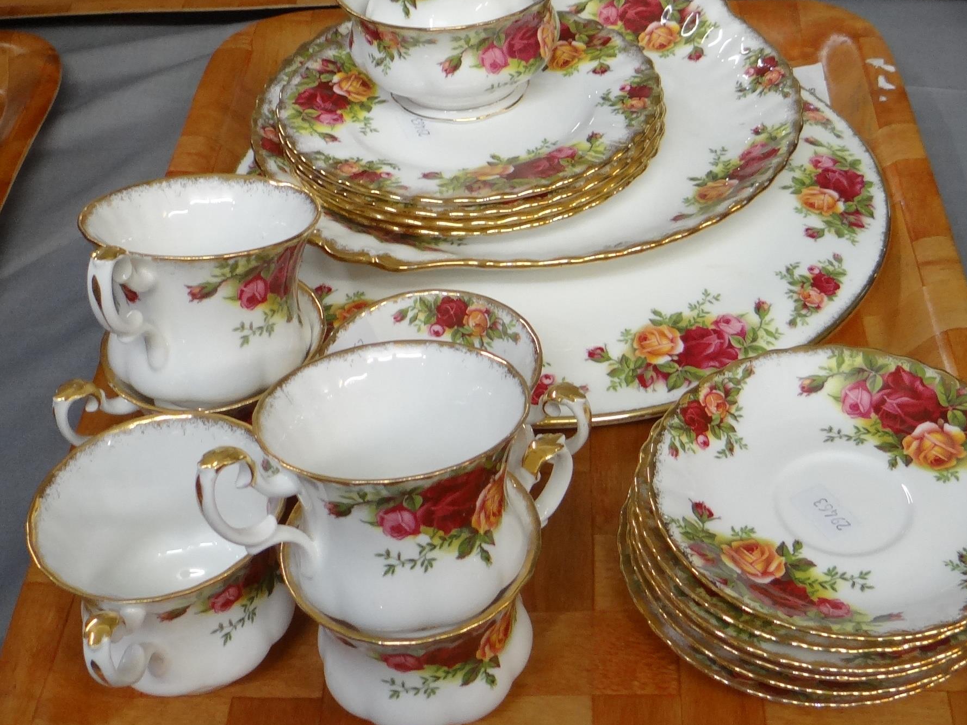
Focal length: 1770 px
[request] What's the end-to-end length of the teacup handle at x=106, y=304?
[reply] Based on the photo, the length of the teacup handle at x=106, y=304 is estimated at 4.7 cm.
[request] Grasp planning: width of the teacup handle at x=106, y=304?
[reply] The teacup handle at x=106, y=304 is roughly 2.3 cm across.
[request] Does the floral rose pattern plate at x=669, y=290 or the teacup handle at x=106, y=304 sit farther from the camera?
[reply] Of the floral rose pattern plate at x=669, y=290 and the teacup handle at x=106, y=304, the more distant from the viewpoint is the floral rose pattern plate.
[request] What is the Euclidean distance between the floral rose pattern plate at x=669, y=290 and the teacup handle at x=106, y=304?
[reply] A straight line from the floral rose pattern plate at x=669, y=290 to the teacup handle at x=106, y=304 would be 23.2 cm long.
